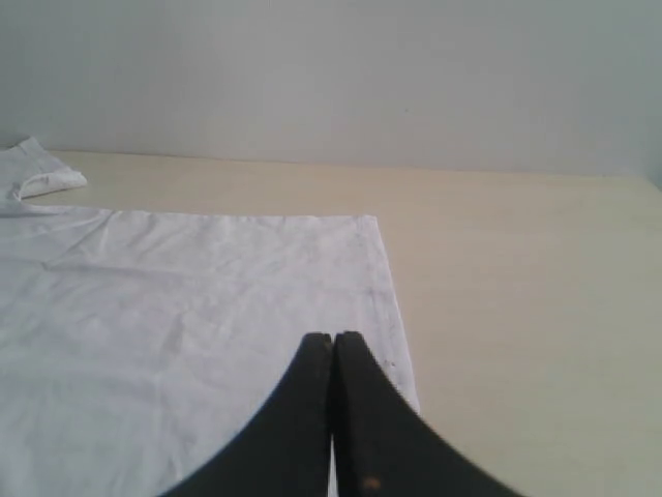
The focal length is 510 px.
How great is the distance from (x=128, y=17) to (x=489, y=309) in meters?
0.51

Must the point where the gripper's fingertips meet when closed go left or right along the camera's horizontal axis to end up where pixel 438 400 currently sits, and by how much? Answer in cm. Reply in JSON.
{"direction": "right", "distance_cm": 7.3}

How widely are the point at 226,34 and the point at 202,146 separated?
0.495 feet

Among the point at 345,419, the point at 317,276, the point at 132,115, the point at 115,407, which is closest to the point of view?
the point at 345,419

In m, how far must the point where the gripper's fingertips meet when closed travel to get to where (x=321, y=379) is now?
0.03

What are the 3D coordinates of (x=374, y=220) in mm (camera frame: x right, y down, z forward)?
(51, -10, 565)

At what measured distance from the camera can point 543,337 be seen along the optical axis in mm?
415

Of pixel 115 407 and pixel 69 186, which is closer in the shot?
pixel 115 407

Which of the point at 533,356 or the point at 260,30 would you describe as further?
the point at 260,30

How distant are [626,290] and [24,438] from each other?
19.36 inches

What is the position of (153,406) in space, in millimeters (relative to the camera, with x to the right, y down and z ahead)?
(-115, 116, 337)

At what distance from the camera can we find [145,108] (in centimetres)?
65.3

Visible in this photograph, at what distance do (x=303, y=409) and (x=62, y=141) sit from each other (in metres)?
0.71

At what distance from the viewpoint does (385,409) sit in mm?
83

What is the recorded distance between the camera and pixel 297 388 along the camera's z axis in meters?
0.09

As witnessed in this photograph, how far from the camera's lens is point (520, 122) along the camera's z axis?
0.65 metres

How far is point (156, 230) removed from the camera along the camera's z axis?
523 mm

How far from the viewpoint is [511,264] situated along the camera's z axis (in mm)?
504

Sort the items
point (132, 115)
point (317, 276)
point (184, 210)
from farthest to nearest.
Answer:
point (132, 115), point (184, 210), point (317, 276)

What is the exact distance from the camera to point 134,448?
311 mm

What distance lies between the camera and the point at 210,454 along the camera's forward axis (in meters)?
0.31

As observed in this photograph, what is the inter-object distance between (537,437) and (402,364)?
0.10 meters

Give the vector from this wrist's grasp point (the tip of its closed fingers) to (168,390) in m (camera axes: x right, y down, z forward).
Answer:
(-0.111, 0.076, 0.228)

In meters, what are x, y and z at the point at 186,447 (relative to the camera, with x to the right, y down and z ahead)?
(-0.087, 0.133, 0.314)

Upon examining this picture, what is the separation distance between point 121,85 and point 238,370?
0.43m

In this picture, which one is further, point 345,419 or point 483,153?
point 483,153

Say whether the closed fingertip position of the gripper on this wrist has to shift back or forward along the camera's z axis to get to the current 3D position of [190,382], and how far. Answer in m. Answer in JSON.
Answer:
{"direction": "forward", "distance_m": 0.235}
